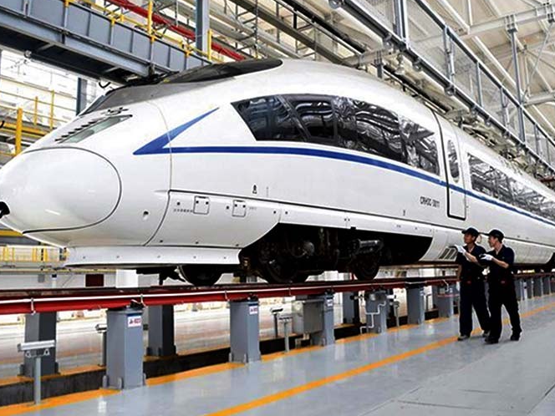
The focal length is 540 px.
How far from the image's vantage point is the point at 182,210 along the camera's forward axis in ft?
13.1

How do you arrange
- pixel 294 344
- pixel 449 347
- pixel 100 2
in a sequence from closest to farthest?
pixel 449 347, pixel 294 344, pixel 100 2

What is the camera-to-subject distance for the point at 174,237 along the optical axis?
13.4ft

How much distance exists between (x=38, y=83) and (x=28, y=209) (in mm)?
22104

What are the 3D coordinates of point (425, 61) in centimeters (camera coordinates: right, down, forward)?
(242, -240, 874)

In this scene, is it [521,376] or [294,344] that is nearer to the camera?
[521,376]

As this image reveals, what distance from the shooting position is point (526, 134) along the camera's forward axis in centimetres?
1466

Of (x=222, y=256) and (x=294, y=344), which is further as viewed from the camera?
(x=294, y=344)

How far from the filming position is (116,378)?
3764 mm

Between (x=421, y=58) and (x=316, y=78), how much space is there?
4.18 meters

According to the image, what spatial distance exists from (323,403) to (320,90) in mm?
2917

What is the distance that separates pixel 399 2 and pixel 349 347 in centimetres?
556

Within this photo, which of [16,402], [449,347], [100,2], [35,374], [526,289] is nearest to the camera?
[35,374]

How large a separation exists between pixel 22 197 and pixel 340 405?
2.42m

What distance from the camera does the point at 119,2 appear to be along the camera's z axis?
1015cm

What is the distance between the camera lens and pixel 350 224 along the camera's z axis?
5133 millimetres

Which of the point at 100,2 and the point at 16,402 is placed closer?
the point at 16,402

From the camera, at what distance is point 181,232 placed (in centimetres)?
409

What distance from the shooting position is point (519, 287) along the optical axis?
449 inches

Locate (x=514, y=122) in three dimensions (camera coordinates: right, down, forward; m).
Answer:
(7.06, -2.55, 15.75)

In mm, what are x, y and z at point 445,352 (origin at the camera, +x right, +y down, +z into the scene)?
(1542, 1334, 4937)

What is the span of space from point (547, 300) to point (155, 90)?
34.3 feet

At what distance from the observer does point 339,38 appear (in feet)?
38.4
